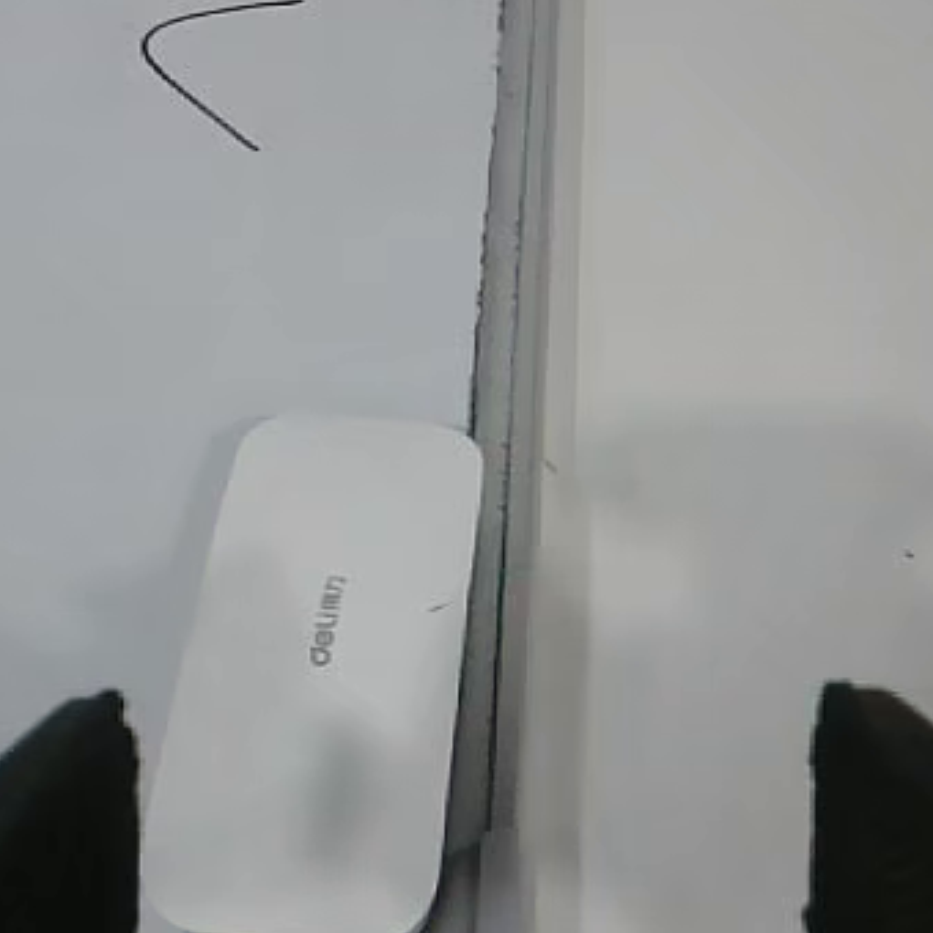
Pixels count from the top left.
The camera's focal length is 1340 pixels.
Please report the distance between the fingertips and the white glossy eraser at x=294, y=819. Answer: It's 16.4 cm.
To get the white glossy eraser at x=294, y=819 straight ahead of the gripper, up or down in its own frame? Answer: It's down in the gripper's frame.
